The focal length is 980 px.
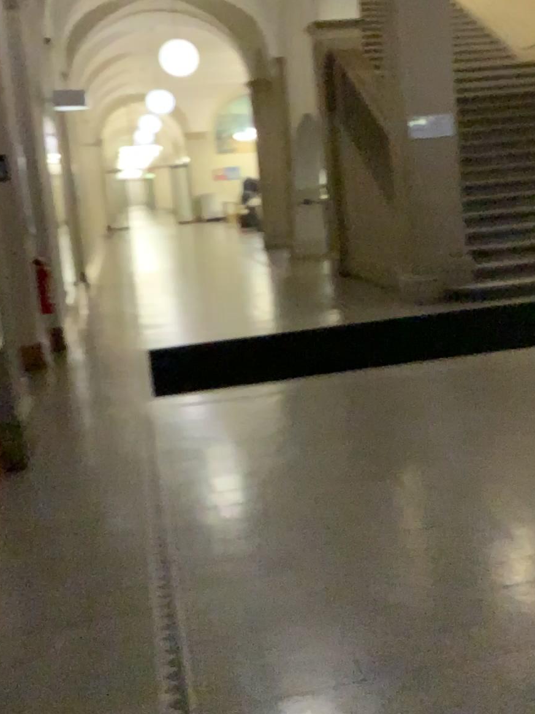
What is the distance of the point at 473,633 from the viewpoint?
2898 mm

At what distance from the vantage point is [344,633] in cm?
299

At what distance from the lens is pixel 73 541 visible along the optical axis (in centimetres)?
401

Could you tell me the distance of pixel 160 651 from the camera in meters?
3.01

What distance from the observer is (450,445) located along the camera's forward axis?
194 inches

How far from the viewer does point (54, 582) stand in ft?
11.9

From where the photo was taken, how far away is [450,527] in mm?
3748

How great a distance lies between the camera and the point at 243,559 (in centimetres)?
363

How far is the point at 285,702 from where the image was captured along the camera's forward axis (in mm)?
2649
